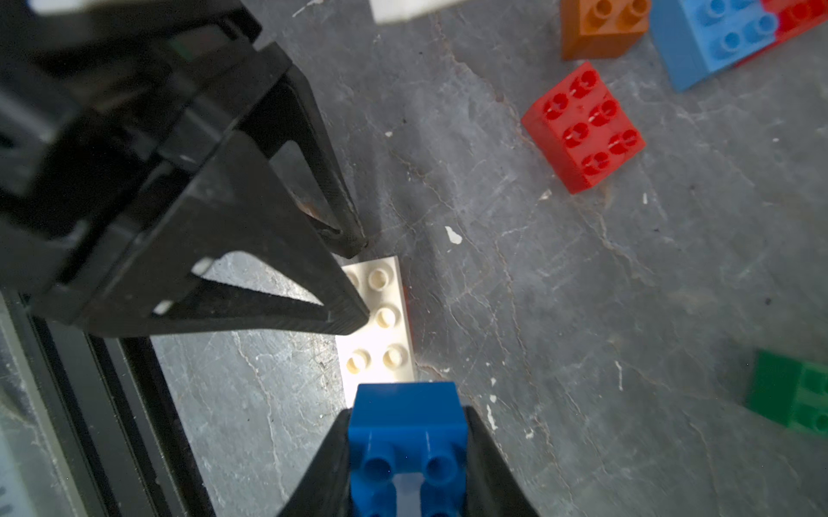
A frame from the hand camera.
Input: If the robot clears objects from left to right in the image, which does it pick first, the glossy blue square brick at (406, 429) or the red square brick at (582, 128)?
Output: the glossy blue square brick
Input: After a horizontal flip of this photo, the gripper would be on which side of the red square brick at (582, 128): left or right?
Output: right
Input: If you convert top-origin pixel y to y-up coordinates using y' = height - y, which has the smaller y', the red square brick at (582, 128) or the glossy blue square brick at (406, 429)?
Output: the glossy blue square brick
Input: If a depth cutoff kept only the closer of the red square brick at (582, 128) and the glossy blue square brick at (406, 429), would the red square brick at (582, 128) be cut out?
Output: yes
